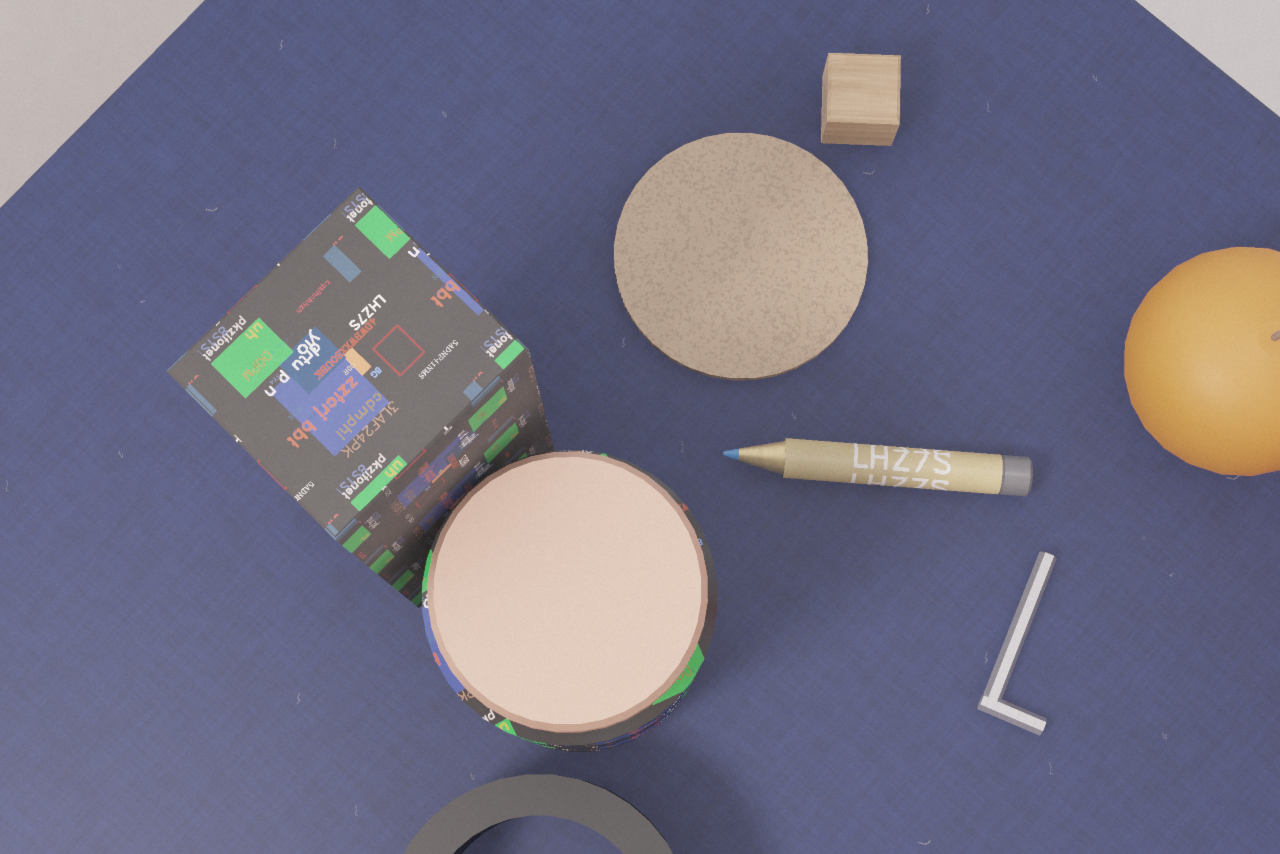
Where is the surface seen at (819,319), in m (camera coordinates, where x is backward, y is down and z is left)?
(-0.724, -0.040, -0.066)

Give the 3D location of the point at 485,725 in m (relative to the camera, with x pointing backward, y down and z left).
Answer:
(-0.702, 0.107, 0.055)

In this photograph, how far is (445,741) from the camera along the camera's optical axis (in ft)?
2.299

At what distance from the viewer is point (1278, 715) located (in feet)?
2.304

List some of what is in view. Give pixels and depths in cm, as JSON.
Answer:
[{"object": "box", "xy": [369, 387], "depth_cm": 52.1}, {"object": "hex key", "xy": [1013, 649], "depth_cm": 70.1}]

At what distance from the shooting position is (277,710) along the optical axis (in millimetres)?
703

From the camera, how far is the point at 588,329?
0.728 m

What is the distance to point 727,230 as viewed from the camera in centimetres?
73.1

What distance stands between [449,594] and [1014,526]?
0.237 metres

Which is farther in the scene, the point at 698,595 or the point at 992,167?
the point at 992,167

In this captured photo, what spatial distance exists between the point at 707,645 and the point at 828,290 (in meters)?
0.184

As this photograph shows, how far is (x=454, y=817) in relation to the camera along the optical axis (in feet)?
2.128

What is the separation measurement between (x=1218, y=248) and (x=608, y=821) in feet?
1.023

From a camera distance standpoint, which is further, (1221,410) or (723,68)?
(723,68)

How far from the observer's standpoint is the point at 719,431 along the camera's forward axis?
0.721 meters

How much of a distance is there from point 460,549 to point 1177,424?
25.6cm

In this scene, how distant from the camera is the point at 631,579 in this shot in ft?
1.892

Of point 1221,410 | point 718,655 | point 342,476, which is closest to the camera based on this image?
point 342,476
